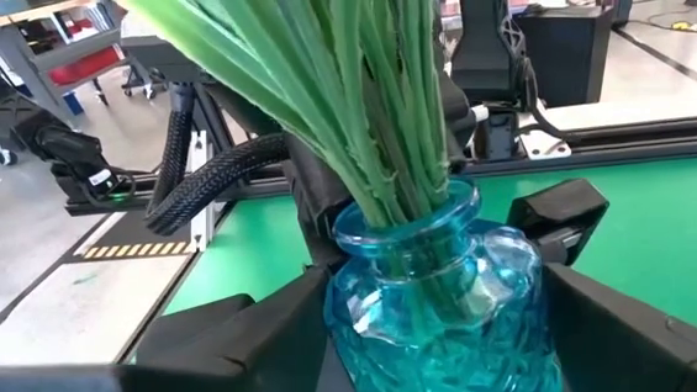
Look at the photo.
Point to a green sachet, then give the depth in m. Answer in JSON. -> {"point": null, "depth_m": null}
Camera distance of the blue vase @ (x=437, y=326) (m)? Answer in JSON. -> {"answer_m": 0.085}
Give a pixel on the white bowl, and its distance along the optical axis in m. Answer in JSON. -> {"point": null, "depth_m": null}
